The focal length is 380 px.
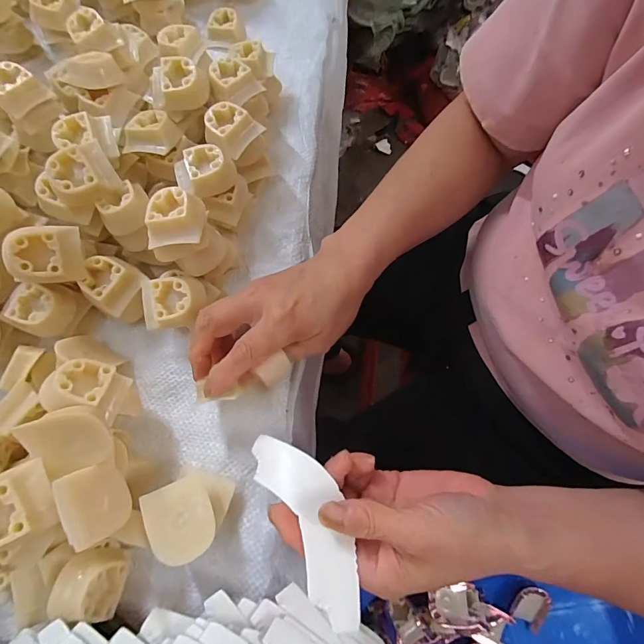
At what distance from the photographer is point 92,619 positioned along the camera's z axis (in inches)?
8.72

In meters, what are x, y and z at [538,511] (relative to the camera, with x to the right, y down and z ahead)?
(0.130, 0.114, 0.231)

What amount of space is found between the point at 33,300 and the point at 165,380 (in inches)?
4.41

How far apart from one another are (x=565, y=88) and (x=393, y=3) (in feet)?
3.53

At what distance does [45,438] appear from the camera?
0.22 meters

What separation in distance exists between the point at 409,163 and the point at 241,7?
29.4 centimetres

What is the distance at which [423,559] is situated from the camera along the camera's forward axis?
20.0 cm

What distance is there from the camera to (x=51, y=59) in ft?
1.41

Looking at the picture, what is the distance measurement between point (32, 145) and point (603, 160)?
1.436 ft

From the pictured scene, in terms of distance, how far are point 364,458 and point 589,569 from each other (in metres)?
0.14

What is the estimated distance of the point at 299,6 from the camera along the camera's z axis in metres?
0.44

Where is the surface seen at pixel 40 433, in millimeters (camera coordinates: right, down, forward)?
(-158, 62, 215)

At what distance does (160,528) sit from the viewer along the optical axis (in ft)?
0.78

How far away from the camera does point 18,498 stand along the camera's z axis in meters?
0.21

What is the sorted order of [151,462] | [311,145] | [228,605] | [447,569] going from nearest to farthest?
1. [447,569]
2. [228,605]
3. [151,462]
4. [311,145]

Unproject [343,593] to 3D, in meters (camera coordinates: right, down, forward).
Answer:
(0.012, 0.146, 0.207)

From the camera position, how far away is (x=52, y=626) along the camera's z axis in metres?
0.22

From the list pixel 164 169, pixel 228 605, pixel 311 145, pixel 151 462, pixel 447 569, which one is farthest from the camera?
pixel 311 145

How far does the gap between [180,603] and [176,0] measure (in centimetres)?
54.5

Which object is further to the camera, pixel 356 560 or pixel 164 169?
pixel 164 169

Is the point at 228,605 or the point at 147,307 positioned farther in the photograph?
the point at 147,307

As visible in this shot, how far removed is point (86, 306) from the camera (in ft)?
1.00

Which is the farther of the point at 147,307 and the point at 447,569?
the point at 147,307
